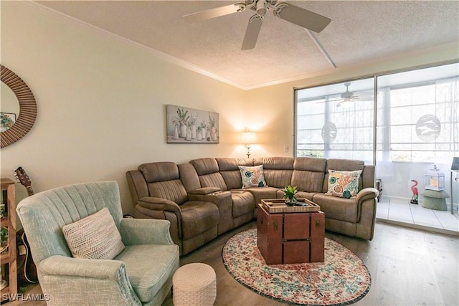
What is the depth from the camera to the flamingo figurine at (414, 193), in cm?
341.2
